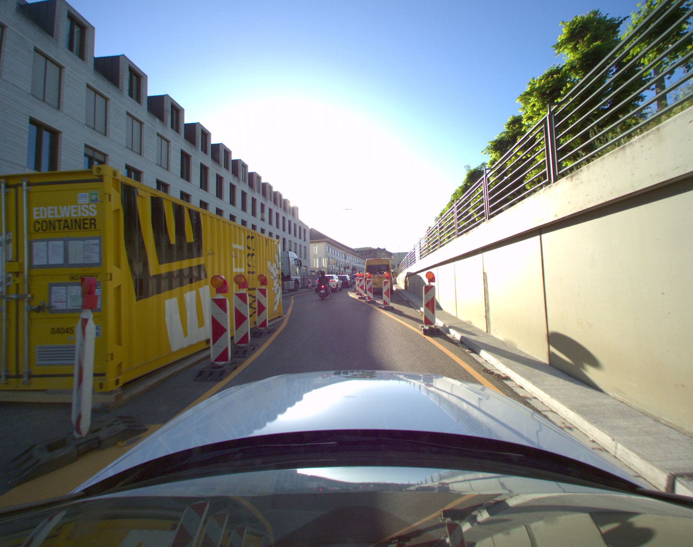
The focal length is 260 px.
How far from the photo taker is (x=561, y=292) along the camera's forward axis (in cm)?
347

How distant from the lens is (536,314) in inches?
157

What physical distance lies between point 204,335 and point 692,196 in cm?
629

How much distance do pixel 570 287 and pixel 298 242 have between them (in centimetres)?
4917

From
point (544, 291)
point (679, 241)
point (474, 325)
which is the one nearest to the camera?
point (679, 241)

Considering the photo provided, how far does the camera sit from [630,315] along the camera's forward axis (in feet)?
8.44

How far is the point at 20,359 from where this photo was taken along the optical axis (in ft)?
10.4

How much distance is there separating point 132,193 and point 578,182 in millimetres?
5412

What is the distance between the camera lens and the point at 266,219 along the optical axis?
38430mm

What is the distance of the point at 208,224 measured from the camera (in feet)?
16.4

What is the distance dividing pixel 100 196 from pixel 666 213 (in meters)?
5.86

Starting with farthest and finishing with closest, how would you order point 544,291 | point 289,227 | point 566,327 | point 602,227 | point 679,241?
point 289,227, point 544,291, point 566,327, point 602,227, point 679,241

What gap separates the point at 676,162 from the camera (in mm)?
2067

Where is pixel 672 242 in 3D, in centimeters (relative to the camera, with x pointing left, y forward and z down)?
(-272, 220, -25)

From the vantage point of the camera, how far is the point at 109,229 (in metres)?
3.06

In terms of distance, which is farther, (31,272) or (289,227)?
(289,227)

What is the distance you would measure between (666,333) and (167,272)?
5.82 m

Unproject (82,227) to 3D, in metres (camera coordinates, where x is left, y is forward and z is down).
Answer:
(3.00, 2.90, -0.49)

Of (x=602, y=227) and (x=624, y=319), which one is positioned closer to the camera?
(x=624, y=319)

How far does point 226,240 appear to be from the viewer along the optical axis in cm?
562

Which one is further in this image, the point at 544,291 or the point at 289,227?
the point at 289,227

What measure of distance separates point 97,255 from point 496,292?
6422 mm

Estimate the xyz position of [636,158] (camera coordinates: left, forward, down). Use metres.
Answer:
(-2.61, 2.37, -1.03)
